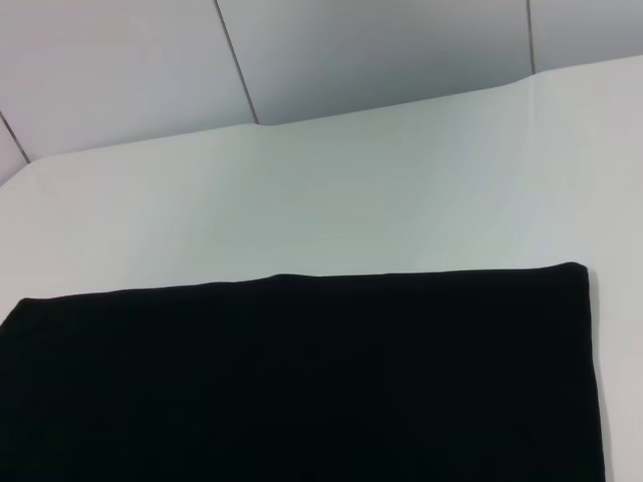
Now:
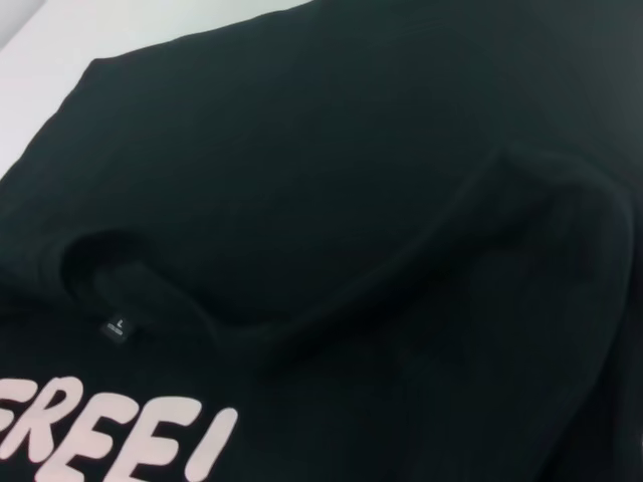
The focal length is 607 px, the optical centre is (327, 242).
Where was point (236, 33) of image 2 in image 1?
[182, 297]
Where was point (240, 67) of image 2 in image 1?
[183, 342]
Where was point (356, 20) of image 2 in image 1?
[306, 310]
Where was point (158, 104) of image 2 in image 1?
[88, 373]
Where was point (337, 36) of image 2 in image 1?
[286, 326]
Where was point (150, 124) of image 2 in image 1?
[76, 398]
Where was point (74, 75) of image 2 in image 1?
out of view
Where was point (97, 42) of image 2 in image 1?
[29, 272]
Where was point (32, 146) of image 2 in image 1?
out of view
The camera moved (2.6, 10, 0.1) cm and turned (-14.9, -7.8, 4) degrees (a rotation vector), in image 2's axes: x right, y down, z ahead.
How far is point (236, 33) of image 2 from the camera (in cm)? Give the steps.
In image 1: (182, 297)
Lens distortion: small
Corrected for the turn = (182, 297) rotated by (14.9, 7.8, -4) degrees = (265, 145)
Shift in y = 145 - 33 = 112 px
Pixels from centre = 145 - 242 = -97 px
Depth = (focal length * move down - pixels from centre * move ahead) / shift = (607 * 10 - (-97) * 0.1) / 112 = (6070 - (-9.7)) / 112 = 6079.7 / 112 = 54.3 cm
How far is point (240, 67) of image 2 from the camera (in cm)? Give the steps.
In image 1: (183, 342)
Lens distortion: small
Corrected for the turn = (183, 342) rotated by (14.9, 7.8, -4) degrees = (271, 189)
Shift in y = 189 - 67 = 122 px
Pixels from centre = 189 - 242 = -53 px
Depth = (focal length * move down - pixels from centre * move ahead) / shift = (607 * 10 - (-53) * 0.1) / 122 = (6070 - (-5.3)) / 122 = 6075.3 / 122 = 49.8 cm
